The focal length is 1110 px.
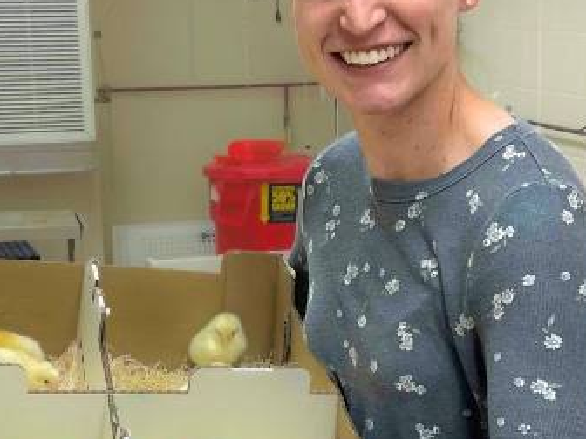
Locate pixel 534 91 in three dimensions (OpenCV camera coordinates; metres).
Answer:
(0.83, -0.44, 3.84)

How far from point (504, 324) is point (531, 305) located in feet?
0.09

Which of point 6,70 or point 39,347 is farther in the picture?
point 6,70

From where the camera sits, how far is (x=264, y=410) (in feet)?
5.98

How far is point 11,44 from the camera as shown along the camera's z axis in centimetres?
459

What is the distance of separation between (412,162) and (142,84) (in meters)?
4.41

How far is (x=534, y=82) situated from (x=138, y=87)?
2.22 metres

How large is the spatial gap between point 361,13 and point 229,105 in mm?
4540

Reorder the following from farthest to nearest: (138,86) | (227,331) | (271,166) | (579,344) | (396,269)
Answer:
1. (138,86)
2. (271,166)
3. (227,331)
4. (396,269)
5. (579,344)

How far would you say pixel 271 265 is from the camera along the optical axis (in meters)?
2.55

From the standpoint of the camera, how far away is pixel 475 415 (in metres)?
1.06

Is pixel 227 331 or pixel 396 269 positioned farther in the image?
pixel 227 331

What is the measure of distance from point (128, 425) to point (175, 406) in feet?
0.28

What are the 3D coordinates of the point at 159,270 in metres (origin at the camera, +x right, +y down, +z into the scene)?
(-0.31, 0.12, 2.60)

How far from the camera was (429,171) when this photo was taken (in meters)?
1.09

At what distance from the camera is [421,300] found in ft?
3.43

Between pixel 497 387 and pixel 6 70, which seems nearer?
pixel 497 387

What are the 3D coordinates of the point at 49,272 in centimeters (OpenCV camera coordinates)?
(-57, 12, 258)

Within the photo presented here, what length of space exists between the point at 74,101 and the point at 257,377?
10.1 feet

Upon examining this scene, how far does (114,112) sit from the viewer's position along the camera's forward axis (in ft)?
17.7

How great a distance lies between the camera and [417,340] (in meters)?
1.05

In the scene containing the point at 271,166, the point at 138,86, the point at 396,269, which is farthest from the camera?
the point at 138,86

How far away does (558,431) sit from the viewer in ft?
2.90
